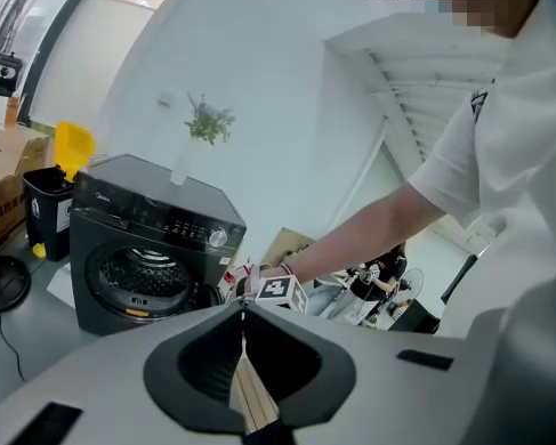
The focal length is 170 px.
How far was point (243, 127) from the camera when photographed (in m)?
1.113

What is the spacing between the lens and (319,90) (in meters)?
1.259

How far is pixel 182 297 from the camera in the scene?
26.22 inches

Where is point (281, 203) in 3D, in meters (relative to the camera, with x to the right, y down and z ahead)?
(0.033, -0.171, 1.567)

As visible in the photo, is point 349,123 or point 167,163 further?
point 349,123

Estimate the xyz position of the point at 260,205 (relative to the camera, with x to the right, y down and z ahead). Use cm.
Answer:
(-14.4, -14.2, 146.7)

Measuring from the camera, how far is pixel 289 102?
1.188m

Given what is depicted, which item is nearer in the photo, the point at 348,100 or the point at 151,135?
the point at 151,135

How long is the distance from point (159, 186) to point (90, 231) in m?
0.277

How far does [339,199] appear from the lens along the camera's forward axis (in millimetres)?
1935

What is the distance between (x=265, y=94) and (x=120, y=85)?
977mm

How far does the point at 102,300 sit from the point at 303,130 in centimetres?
169.8

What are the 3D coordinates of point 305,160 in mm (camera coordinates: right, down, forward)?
(251, -544, 1490)

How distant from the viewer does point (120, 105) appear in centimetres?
65.7

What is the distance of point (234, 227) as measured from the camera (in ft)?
1.920

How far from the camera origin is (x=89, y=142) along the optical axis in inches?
23.01

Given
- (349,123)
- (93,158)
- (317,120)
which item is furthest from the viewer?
(349,123)

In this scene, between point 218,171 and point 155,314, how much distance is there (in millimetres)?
985

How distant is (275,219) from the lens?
1.616m

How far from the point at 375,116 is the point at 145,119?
2182 mm

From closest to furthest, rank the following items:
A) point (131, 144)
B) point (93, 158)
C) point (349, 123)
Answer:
point (93, 158), point (131, 144), point (349, 123)

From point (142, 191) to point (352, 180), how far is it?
1.988m

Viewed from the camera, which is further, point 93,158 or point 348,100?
point 348,100
